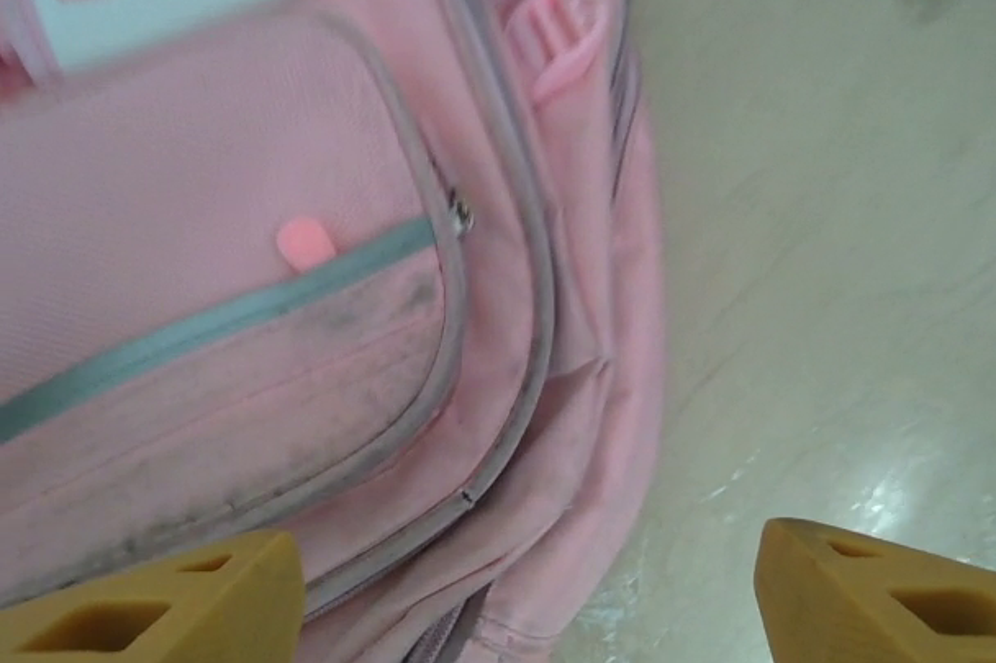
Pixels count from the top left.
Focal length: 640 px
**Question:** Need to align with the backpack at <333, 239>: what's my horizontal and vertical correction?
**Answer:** Left 0.056 m and up 0.013 m

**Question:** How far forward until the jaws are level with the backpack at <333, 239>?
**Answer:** 0.104 m

